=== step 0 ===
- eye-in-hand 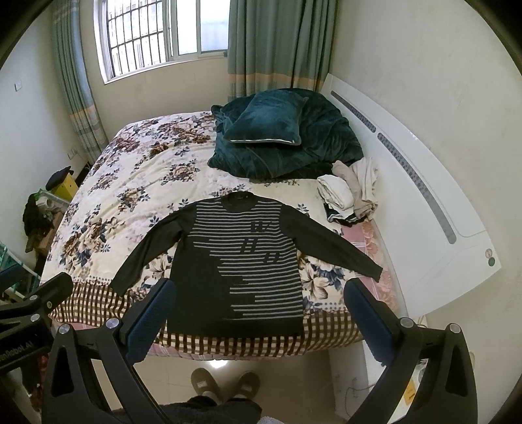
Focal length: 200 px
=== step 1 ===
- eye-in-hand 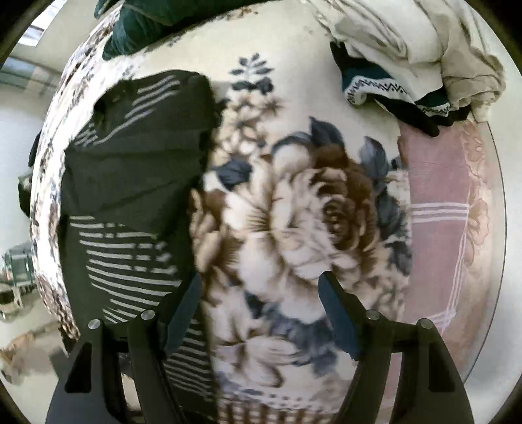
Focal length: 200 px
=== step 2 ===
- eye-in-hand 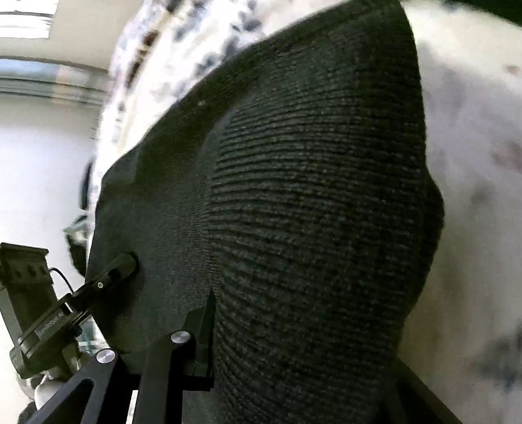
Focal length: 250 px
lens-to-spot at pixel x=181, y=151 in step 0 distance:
1.286 metres
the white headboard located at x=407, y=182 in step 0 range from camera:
0.777 metres
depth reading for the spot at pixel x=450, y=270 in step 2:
0.090 metres
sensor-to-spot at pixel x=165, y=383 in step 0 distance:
0.820 metres
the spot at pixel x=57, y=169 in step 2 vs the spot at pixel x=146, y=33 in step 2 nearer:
the spot at pixel x=146, y=33 in step 2
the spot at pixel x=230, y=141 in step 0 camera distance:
1.075 metres
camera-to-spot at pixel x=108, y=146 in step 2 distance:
0.489 metres
